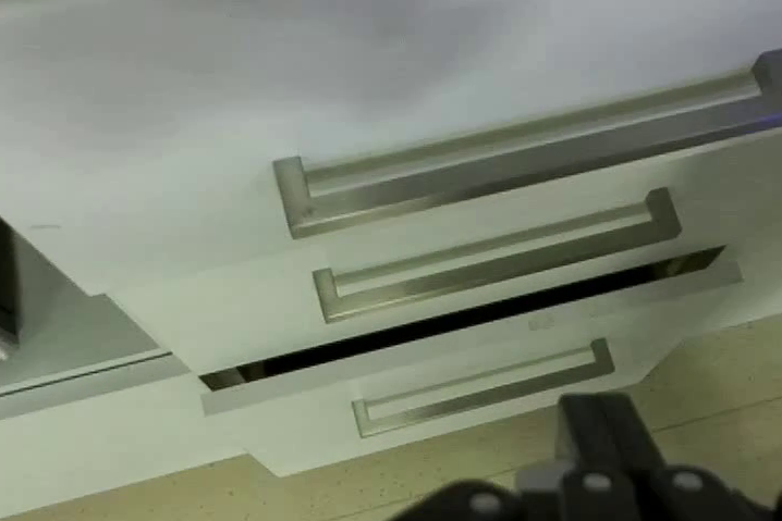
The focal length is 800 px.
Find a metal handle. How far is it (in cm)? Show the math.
Pixel: (598, 369)
Edge pixels: (355, 420), (610, 355)
Size in pixels = √((610 − 355)² + (420 − 355)²) = 263 px
Actual size ≈ 26.4 cm
Distance from the camera = focal length × actual size / size in pixels = 800 × 26.4 / 263 = 80.3 cm
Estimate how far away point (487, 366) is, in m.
0.726
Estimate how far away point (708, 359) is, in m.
1.088
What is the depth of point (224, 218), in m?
0.377
